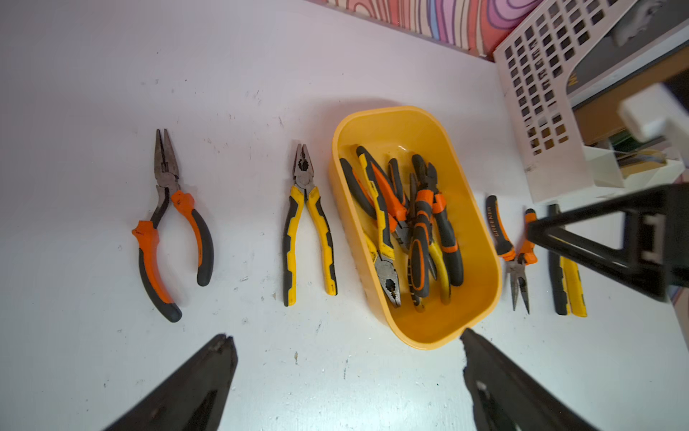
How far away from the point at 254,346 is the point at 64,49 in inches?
13.72

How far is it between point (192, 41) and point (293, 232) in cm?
25.8

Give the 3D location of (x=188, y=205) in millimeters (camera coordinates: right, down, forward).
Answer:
(-155, -6, 237)

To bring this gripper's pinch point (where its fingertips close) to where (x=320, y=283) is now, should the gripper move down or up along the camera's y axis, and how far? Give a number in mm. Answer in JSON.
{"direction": "down", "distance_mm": 27}

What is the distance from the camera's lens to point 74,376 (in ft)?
0.64

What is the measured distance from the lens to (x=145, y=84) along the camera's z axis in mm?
268

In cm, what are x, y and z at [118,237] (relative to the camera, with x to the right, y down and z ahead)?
(-21.4, 2.3, 22.7)

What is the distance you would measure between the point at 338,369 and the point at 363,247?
129 millimetres

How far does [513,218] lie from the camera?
0.41 meters

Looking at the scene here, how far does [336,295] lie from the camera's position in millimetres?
279

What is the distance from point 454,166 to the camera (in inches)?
12.31

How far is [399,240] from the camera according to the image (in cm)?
31.5

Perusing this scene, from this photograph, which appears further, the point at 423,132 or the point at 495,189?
the point at 495,189

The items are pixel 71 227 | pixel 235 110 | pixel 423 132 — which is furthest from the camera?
pixel 423 132

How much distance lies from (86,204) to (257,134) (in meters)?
0.17

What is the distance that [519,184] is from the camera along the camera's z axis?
434mm

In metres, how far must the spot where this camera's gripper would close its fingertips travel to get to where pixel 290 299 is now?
0.17

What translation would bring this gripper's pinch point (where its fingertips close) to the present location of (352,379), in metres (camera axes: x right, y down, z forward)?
(0.008, 0.121, 0.168)

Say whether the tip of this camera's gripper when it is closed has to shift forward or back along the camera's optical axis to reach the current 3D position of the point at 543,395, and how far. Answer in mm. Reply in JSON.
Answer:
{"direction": "back", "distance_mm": 32}

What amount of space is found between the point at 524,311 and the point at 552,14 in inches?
18.31

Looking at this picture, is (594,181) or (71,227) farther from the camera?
(594,181)

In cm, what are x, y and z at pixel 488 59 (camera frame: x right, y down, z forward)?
(30.6, -30.6, 51.5)

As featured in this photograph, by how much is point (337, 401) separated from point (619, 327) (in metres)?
0.53

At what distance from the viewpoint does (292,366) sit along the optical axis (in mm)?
247

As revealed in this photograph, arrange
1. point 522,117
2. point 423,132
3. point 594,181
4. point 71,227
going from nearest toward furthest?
point 71,227 < point 423,132 < point 594,181 < point 522,117

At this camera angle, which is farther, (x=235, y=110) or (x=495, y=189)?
(x=495, y=189)

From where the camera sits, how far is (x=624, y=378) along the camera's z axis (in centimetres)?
40.2
